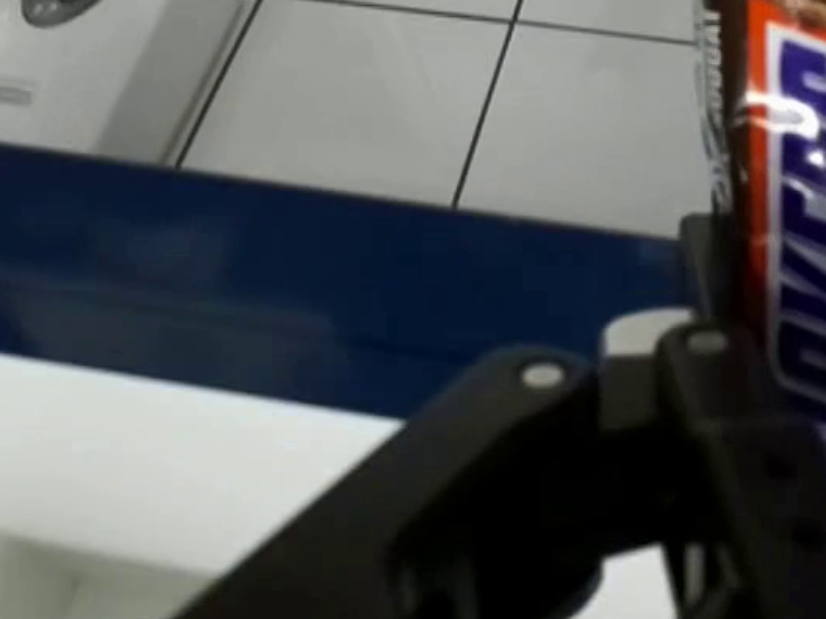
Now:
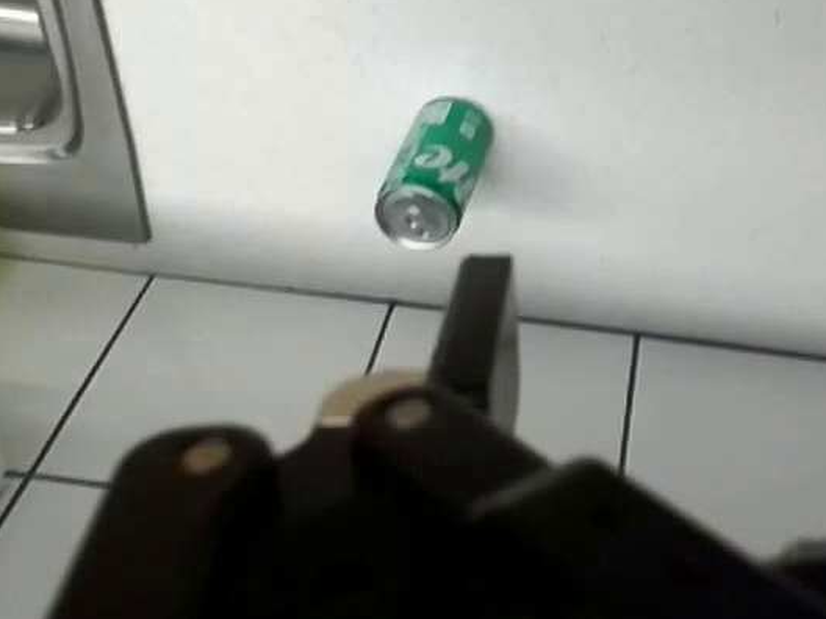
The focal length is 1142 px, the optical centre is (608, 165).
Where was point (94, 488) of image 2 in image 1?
[322, 2]
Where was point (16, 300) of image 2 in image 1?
out of view
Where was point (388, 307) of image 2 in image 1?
out of view
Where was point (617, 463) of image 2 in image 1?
out of view
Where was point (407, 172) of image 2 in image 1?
out of view
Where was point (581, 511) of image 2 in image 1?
on the gripper
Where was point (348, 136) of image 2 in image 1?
out of view
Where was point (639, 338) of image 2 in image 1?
out of view
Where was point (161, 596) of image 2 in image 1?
on the gripper
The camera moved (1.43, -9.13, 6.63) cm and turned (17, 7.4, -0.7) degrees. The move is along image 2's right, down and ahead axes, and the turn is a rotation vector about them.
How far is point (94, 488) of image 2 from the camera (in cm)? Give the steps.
Match in image 1: (322, 2)
Lens distortion: small
With the camera's turn undone = (322, 2) rotated by (-17, -7.4, 0.7) degrees = (158, 340)
Shift in y = 340 − 488 = -148 px
Pixels from centre = 340 − 165 = 175 px
Depth = (focal length × move down − pixels from centre × move ahead) ÷ shift = (1142 × (-9.13) − 175 × 6.63) ÷ (-148) = (-10426.46 − 1160.25) ÷ (-148) = -11586.71 ÷ (-148) = 78.3 cm
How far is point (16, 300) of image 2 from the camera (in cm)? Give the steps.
Match in image 1: out of view, so can't triangulate
Depth ≈ 91.3 cm
